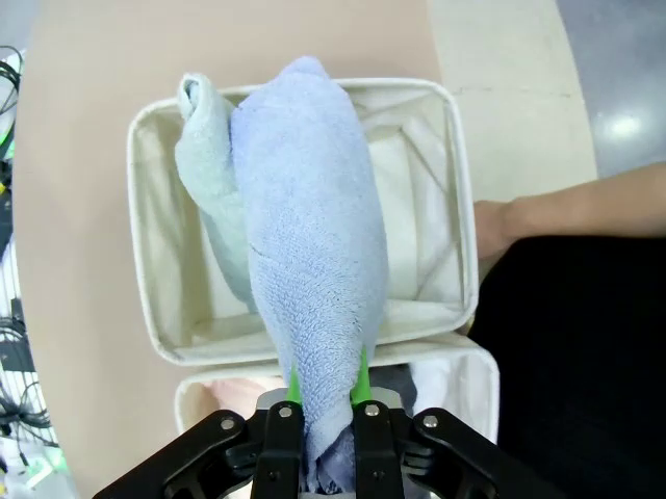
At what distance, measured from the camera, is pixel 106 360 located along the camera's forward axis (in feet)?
1.34

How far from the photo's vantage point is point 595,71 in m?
1.33

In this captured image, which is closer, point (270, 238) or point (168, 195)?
point (270, 238)

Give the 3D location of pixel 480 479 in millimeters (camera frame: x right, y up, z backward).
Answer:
(35, -54, -75)

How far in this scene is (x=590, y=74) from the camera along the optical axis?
1.33 meters

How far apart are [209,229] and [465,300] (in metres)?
0.24

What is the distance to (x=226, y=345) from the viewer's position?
0.994ft

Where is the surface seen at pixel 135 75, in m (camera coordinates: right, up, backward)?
(-0.251, 0.231, -0.392)

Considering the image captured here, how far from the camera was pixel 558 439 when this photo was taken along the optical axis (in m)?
0.28

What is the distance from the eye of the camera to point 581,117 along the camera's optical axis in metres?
1.33

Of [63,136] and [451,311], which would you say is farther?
[63,136]

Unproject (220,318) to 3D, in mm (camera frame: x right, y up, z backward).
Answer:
(-127, -68, -405)

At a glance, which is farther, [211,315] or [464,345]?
[211,315]

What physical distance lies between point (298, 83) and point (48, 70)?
1.529 feet

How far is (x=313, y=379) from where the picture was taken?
0.12 metres

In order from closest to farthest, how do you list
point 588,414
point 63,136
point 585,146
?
point 588,414, point 63,136, point 585,146

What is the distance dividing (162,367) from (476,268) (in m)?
0.37

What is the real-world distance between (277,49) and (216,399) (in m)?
0.40

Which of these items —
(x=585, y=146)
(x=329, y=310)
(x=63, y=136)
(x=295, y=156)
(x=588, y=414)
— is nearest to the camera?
(x=329, y=310)

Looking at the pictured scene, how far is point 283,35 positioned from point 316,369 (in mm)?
419

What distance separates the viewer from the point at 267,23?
0.40 m

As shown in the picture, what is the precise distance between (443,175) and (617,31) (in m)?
2.07

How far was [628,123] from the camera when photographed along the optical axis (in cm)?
135.6
